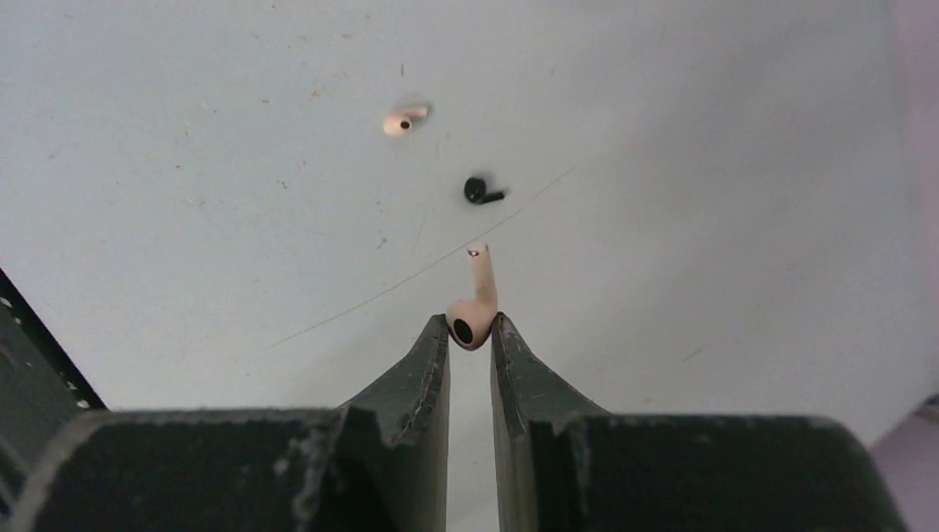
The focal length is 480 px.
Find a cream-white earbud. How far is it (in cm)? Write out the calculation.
Location: (399, 122)
Edges: (383, 130), (428, 107)
Size in the image = √((428 - 383)² + (130 - 107)²) = 51 px
True size ≈ 3.3 cm
Depth = focal length × true size / size in the image = 480 × 3.3 / 51 = 31.1 cm
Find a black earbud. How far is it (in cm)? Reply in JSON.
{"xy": [474, 188], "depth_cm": 32.1}
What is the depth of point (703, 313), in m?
0.419
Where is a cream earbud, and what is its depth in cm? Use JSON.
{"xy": [471, 315], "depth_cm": 13.5}
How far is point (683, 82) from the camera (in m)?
0.374
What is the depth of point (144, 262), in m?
0.267
